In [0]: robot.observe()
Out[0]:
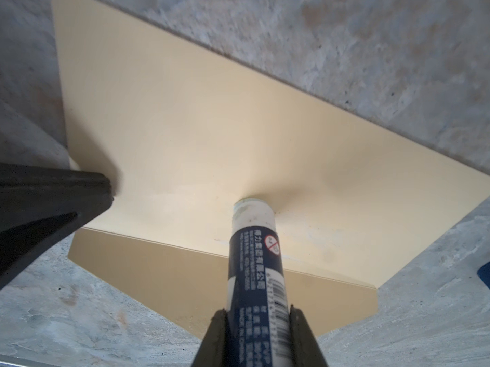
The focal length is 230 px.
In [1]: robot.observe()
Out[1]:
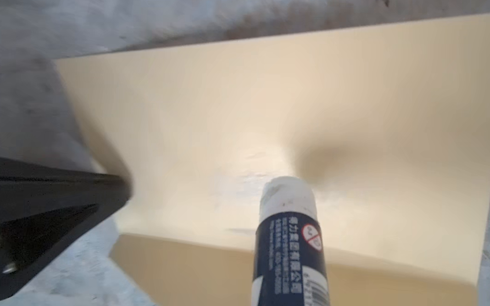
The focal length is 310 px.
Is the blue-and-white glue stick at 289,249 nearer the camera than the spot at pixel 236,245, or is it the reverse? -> the blue-and-white glue stick at 289,249
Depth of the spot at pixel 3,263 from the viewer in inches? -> approximately 7.1 inches
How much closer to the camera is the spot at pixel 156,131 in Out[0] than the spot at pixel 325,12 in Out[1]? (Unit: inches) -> 1.3 inches
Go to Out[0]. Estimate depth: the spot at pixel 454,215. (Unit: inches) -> approximately 5.3 inches
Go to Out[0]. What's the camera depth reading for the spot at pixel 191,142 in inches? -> approximately 4.4 inches
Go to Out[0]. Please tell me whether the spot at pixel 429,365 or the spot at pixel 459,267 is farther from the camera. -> the spot at pixel 429,365
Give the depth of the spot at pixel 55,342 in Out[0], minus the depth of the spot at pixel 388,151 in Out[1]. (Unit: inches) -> 3.9 inches
